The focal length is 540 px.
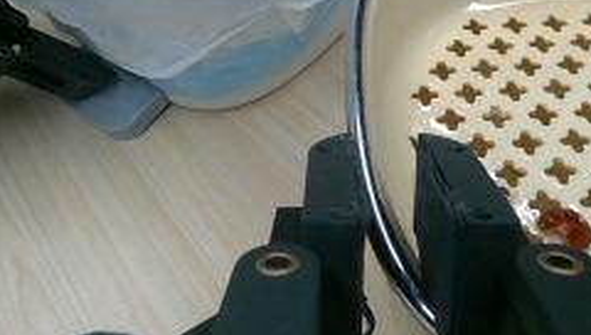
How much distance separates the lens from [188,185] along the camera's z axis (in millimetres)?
271

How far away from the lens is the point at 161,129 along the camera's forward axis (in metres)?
0.293

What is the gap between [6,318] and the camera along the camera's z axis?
0.795ft

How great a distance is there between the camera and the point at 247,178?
0.882 ft

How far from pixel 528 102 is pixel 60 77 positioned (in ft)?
0.732

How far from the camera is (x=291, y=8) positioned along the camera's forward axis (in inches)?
8.76

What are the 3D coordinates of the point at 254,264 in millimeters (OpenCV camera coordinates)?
(-5, 13, 71)

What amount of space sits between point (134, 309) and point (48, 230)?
6.4 centimetres

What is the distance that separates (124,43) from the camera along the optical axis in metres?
0.235

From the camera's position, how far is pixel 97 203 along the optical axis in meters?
0.271

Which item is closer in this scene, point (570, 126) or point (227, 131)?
point (570, 126)

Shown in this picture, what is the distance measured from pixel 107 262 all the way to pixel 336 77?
15.1cm

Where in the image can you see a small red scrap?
(565,225)

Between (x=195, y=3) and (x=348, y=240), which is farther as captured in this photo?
(x=195, y=3)

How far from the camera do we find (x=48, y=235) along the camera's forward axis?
0.265 meters

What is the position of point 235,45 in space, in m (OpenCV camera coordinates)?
(-0.026, -0.054, 0.238)

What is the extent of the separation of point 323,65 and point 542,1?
0.149 metres

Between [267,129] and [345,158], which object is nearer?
[345,158]
